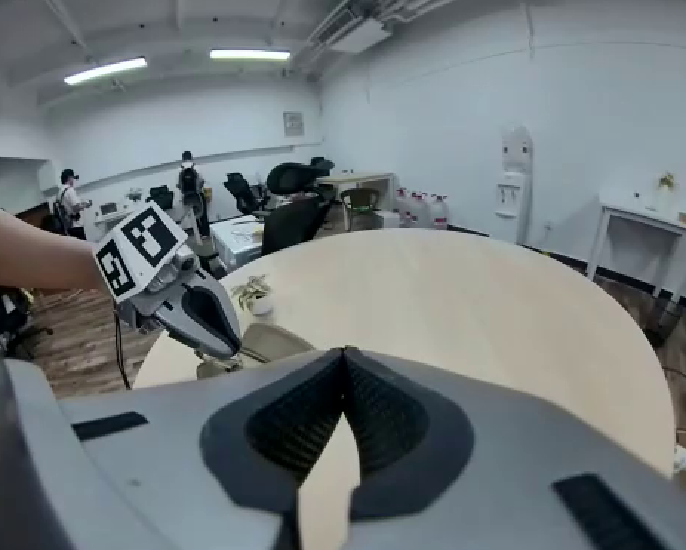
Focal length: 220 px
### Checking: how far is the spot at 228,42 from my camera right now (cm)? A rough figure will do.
That's 208 cm.

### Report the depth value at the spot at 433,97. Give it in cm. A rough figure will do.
Somewhere near 213 cm.

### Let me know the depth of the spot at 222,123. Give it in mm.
Estimated at 3338 mm.

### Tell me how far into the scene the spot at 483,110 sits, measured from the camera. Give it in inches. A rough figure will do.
The spot at 483,110 sits about 69 in away.

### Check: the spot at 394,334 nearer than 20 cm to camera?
No.

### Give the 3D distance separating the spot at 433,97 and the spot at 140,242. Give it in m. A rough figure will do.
That's roughly 3.20 m.

